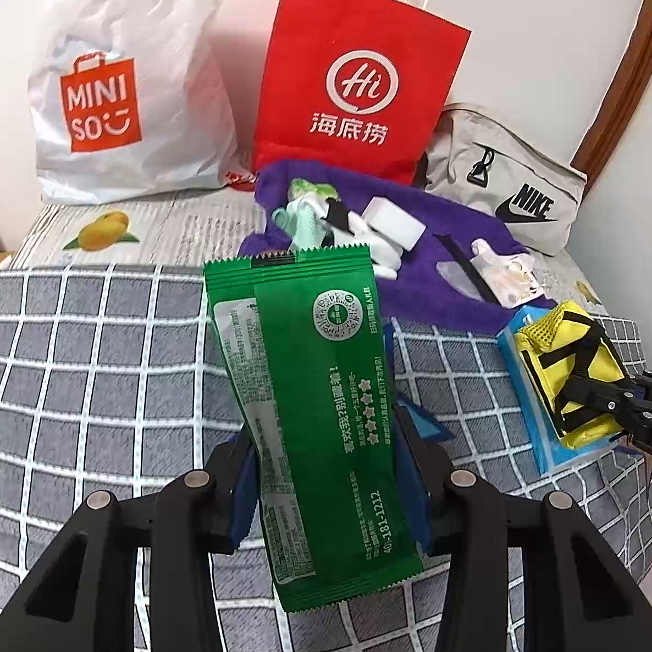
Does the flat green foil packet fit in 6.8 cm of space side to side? Yes.
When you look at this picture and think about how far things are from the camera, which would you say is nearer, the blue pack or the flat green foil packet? The flat green foil packet.
